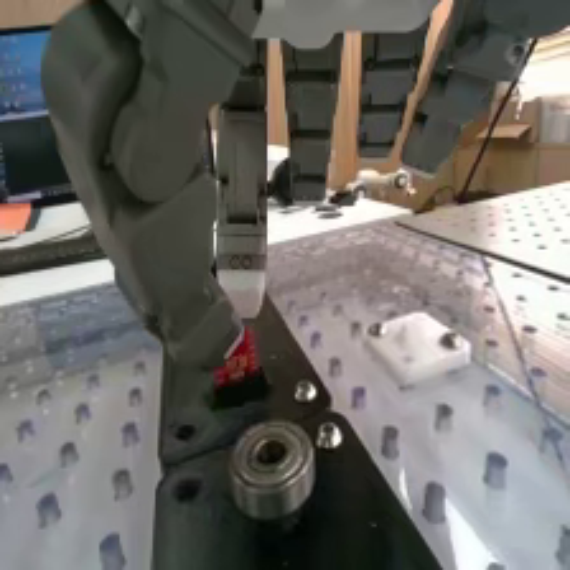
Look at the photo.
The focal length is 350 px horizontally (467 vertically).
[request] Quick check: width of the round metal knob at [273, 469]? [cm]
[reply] About 2.3 cm across.
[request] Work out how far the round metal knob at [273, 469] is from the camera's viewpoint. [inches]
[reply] Its depth is about 3.6 in.
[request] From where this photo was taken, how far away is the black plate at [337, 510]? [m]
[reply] Approximately 0.098 m.
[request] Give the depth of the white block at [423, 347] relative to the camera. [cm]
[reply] The camera is 16.6 cm from the white block at [423, 347].
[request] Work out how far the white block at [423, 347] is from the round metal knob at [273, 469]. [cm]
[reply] ~10.2 cm
